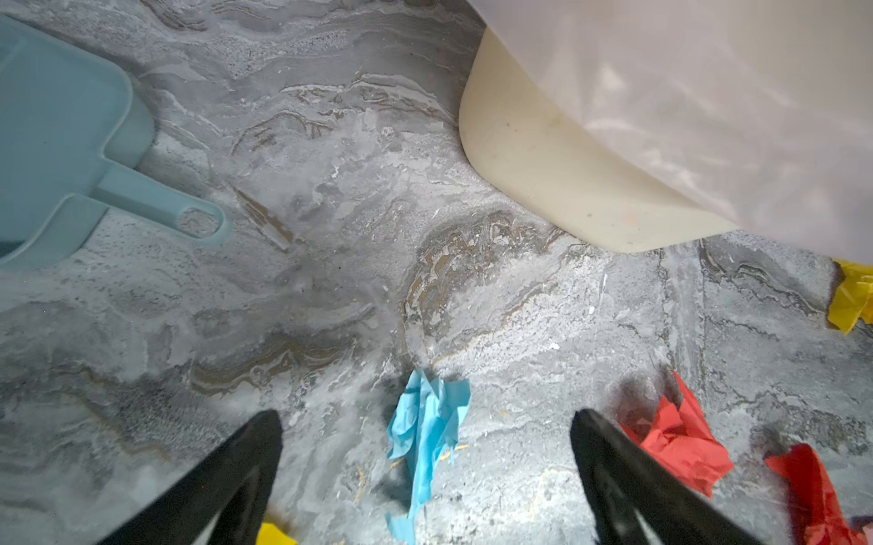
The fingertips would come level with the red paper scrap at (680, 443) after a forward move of 2.2 in.
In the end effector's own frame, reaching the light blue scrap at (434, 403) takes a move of 0.2 in to the right, 2.2 in down and 2.2 in forward.
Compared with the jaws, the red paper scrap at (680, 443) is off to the right.
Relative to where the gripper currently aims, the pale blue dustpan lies 8.2 in to the left and 2.8 in up.
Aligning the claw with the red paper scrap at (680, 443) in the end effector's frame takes 6.1 in to the right and 3.6 in down.
